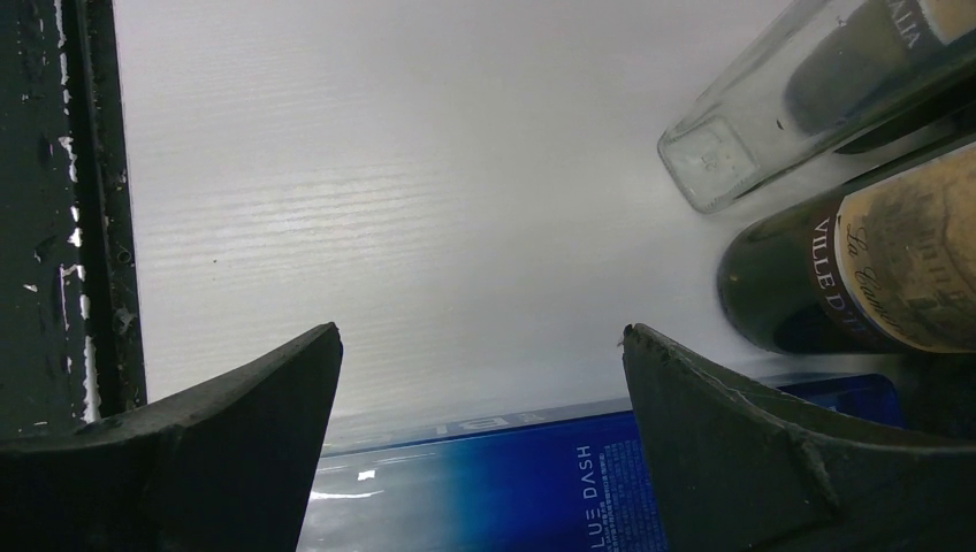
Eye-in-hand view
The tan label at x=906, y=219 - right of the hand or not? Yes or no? yes
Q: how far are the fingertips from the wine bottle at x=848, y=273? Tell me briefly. 138 mm in a straight line.
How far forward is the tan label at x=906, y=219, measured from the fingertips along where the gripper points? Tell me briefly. Approximately 32 mm.
